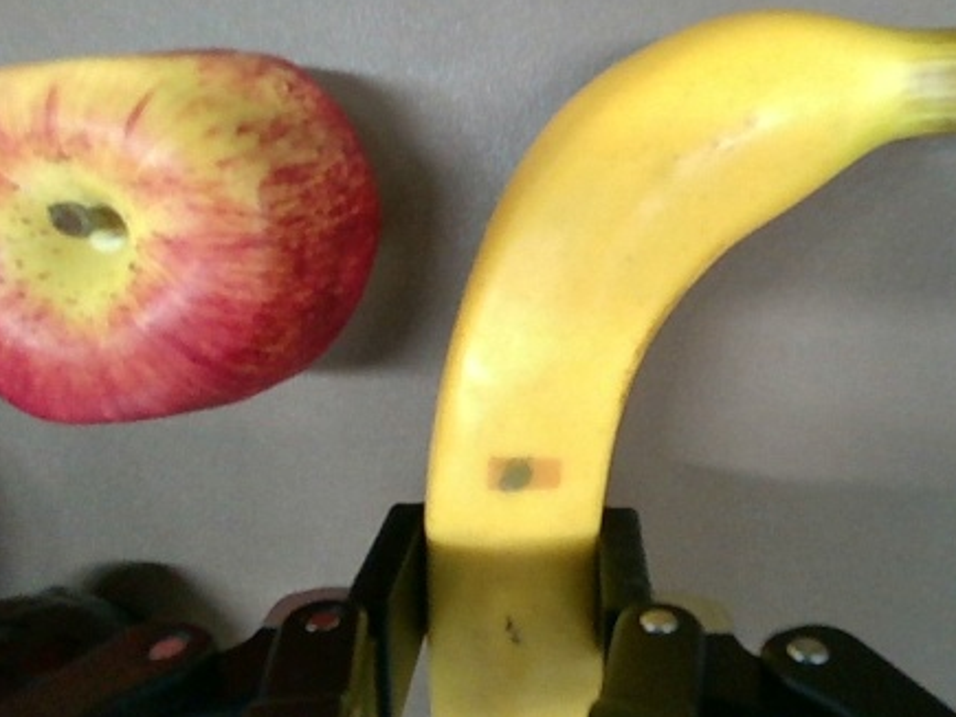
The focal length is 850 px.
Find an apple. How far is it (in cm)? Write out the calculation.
Position in the image: (150, 223)
Edges: (137, 56), (164, 414)
Apparent size = sqrt((164 - 137)**2 + (414 - 56)**2) = 359 px
Real size ~ 5.7 cm
Depth = focal length * real size / apparent size = 850 * 5.7 / 359 = 13.5 cm
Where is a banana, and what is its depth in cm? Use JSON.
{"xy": [706, 133], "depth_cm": 13.6}
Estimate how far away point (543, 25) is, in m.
0.181
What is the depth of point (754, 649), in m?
0.189
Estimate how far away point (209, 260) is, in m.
0.132
